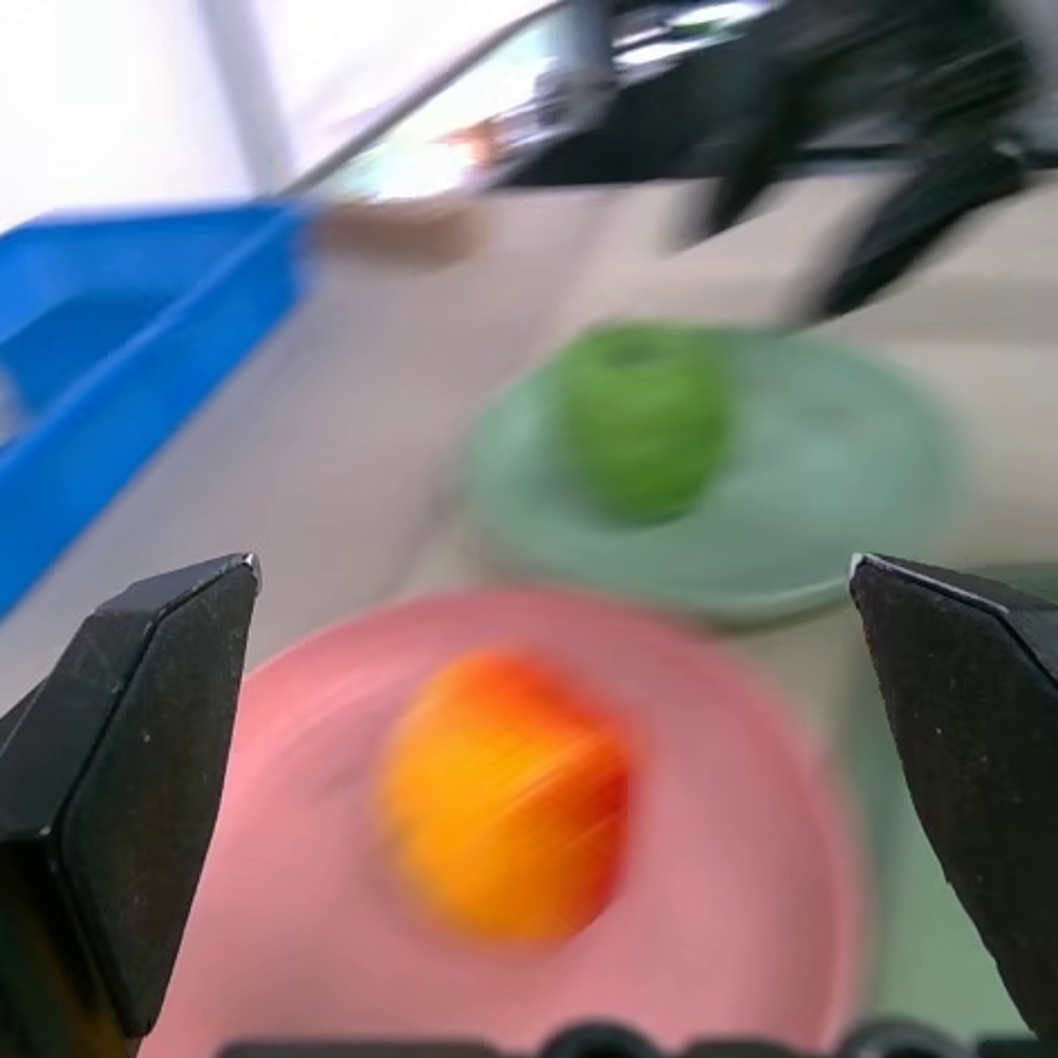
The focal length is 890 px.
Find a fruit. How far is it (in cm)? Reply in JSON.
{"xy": [507, 785], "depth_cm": 20.1}
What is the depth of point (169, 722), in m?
0.075
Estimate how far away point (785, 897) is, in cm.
21.5
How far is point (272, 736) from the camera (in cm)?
28.3
